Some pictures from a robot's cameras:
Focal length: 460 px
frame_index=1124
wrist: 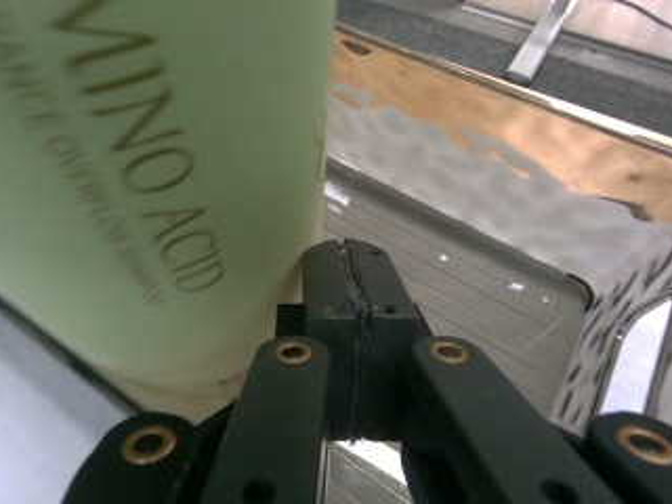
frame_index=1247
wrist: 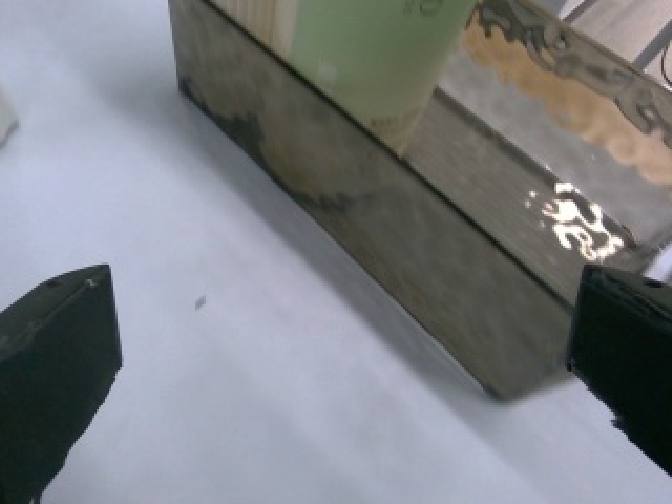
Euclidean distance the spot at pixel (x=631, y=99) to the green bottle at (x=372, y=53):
6.3 in.
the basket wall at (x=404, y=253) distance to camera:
7.9 in.
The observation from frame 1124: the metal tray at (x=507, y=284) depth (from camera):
8.2 in.
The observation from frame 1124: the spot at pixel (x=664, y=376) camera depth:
4.8 in.
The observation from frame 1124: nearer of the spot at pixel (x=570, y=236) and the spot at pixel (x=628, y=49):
The spot at pixel (x=570, y=236).
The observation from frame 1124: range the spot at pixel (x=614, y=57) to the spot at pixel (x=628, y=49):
2.5 in.
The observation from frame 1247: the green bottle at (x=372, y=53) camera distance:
6.6 in.
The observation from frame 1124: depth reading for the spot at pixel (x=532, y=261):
8.4 in.
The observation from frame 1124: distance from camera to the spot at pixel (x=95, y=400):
6.7 in.
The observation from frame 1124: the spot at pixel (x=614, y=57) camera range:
52.4 in.
